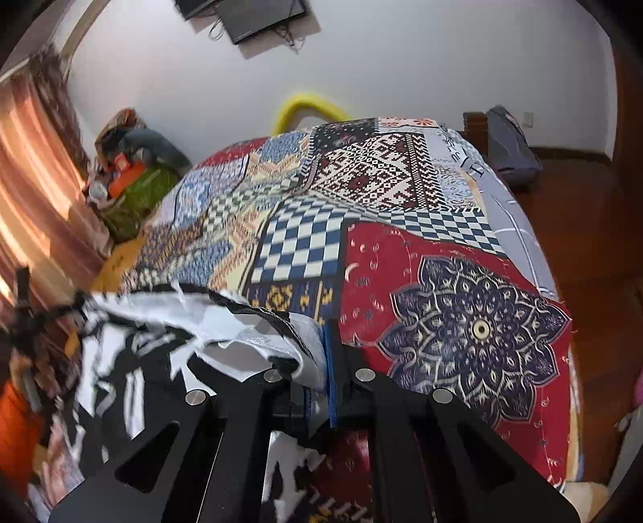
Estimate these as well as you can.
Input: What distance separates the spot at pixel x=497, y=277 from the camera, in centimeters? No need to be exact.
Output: 12cm
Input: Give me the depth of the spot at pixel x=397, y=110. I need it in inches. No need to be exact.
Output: 40in
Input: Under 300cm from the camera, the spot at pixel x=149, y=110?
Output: Yes
